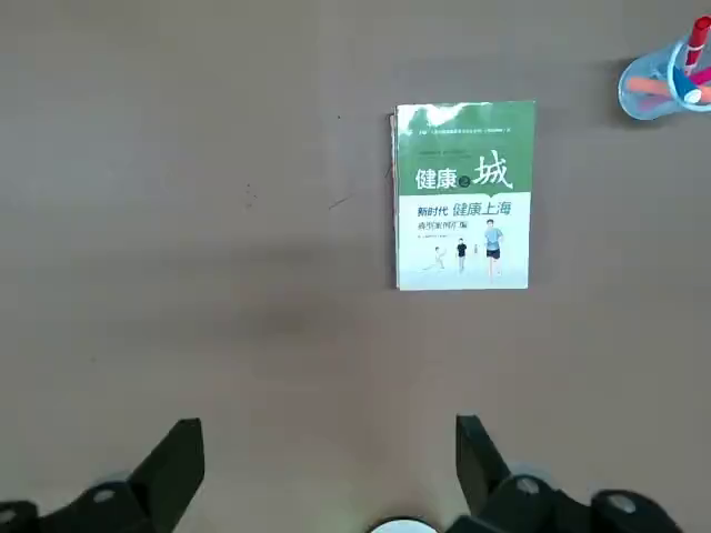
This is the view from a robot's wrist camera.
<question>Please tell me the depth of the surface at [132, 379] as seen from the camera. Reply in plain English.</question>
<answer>It's roughly 66 centimetres from the lens.</answer>
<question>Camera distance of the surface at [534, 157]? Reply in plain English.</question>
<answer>That's 59 centimetres.</answer>
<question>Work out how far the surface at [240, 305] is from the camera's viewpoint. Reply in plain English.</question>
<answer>The depth is 64 centimetres.</answer>
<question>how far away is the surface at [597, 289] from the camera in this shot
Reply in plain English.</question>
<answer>It's roughly 62 centimetres from the lens.</answer>
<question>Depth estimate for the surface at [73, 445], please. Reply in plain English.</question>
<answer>The depth is 69 centimetres.</answer>
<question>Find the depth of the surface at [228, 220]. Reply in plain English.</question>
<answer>Its depth is about 61 centimetres.</answer>
